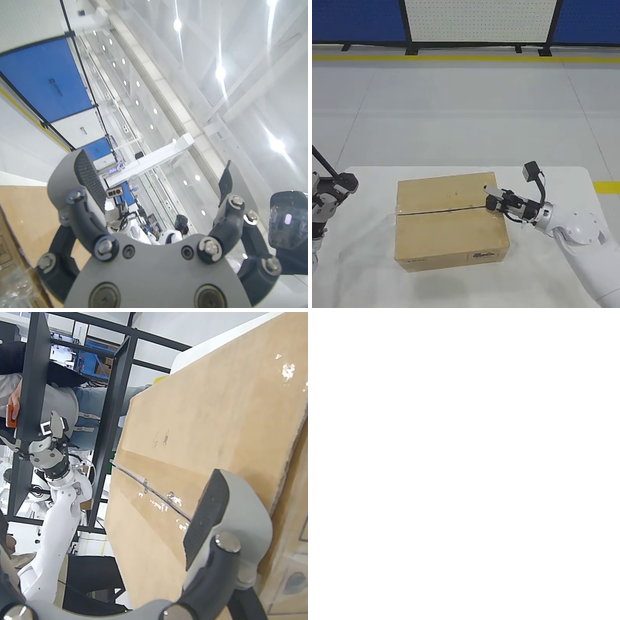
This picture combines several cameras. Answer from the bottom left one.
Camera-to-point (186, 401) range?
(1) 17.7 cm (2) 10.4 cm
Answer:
(1)
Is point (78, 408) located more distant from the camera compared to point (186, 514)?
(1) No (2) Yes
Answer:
(2)
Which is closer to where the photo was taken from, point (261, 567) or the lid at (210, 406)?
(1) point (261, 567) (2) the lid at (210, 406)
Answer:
(1)
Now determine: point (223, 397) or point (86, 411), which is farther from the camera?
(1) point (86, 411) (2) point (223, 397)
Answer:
(1)
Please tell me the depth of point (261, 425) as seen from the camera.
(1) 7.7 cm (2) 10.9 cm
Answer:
(2)
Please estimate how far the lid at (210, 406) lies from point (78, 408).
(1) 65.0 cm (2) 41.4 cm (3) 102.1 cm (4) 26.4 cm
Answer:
(3)
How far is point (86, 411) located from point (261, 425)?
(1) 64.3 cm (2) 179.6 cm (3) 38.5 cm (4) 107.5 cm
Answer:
(4)
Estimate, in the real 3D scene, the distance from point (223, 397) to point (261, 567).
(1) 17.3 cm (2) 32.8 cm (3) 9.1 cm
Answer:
(3)
